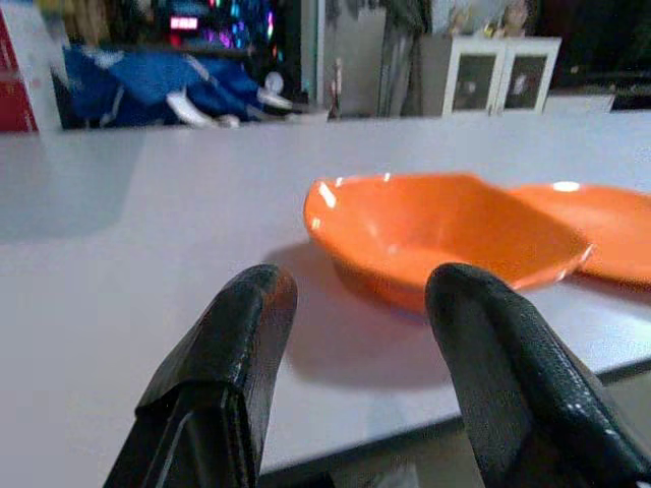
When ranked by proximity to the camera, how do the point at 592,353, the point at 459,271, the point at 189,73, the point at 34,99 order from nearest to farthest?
the point at 459,271, the point at 592,353, the point at 34,99, the point at 189,73

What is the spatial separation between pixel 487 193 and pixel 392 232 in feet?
0.296

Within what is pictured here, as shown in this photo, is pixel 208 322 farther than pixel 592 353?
No

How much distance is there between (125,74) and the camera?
771 millimetres

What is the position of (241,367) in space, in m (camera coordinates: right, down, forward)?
(-0.013, 0.019, 0.063)

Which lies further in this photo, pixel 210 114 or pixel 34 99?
pixel 210 114

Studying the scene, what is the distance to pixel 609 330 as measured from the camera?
271mm

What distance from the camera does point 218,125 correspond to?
0.761m

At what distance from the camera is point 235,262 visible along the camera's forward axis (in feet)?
1.043

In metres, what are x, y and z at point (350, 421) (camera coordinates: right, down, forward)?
(0.012, 0.087, 0.197)

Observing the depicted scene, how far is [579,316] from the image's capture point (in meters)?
0.283

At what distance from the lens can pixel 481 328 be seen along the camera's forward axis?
7.5 centimetres

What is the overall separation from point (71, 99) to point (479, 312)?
0.922 meters

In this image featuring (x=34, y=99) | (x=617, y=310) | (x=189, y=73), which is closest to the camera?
(x=617, y=310)

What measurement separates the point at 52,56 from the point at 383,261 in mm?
830

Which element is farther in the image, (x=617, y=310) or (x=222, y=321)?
(x=617, y=310)

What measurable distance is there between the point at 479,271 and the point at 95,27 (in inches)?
48.00

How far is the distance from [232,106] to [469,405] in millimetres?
892

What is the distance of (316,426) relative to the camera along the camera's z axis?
0.636 ft

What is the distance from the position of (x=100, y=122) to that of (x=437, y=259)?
0.747 meters

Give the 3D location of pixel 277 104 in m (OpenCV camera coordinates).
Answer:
(-0.110, -0.316, 0.940)

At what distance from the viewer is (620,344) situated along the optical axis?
0.260 metres

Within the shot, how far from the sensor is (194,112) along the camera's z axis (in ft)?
2.707
